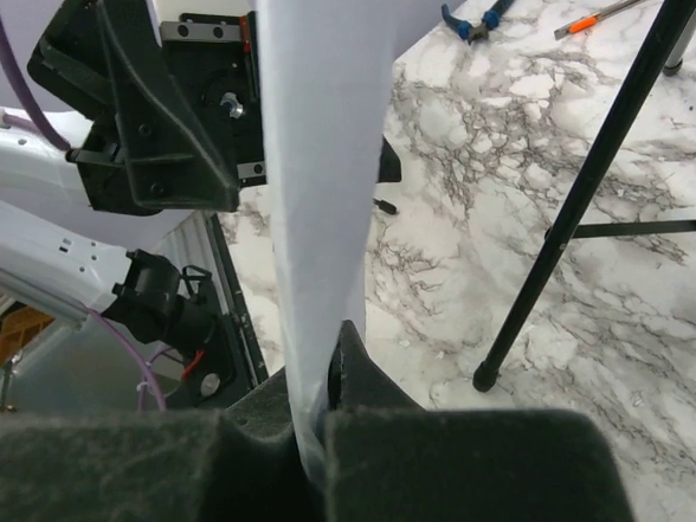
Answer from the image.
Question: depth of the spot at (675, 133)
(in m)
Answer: 0.423 metres.

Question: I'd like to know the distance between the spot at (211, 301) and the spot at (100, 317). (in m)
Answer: 0.161 metres.

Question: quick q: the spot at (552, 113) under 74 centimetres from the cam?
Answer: Yes.

